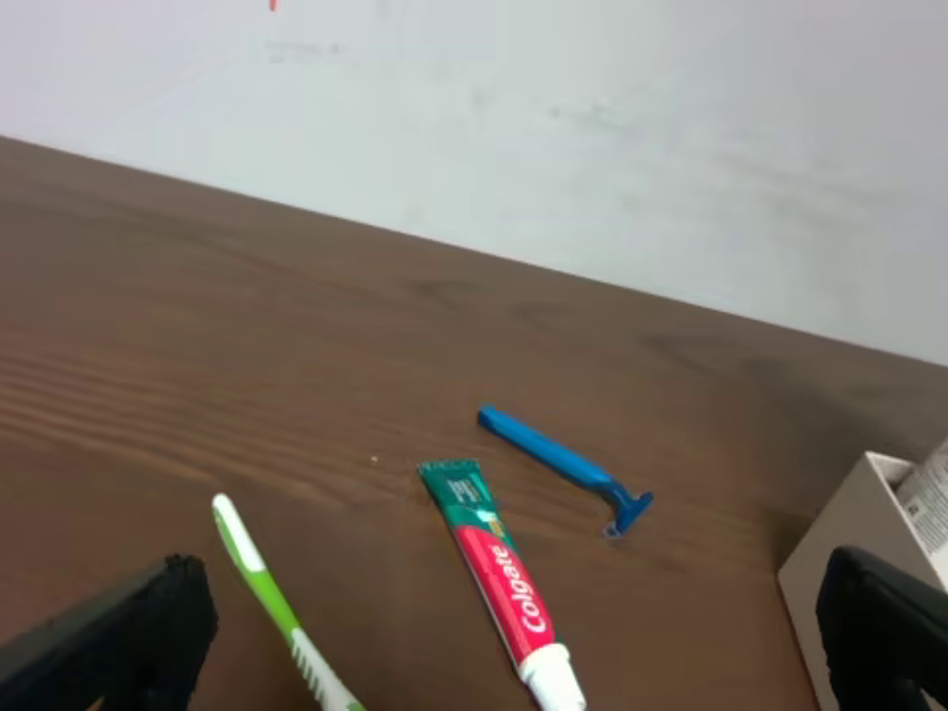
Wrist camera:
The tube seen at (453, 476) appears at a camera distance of 33.4 cm.
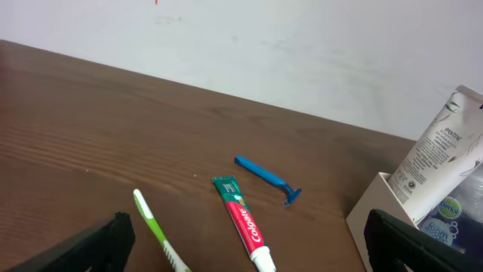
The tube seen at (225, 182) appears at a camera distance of 33.4 cm.
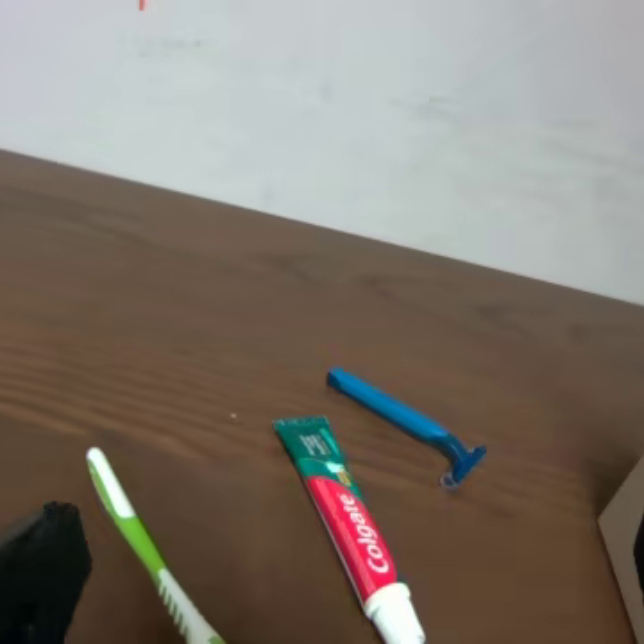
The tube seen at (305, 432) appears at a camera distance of 33.5 cm.
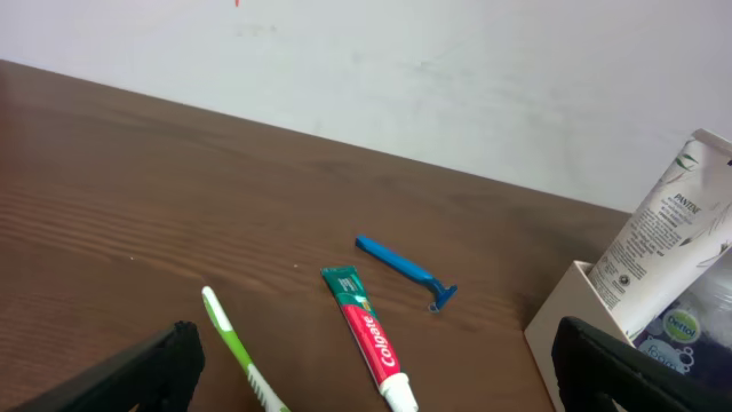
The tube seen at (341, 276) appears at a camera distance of 33.4 cm.
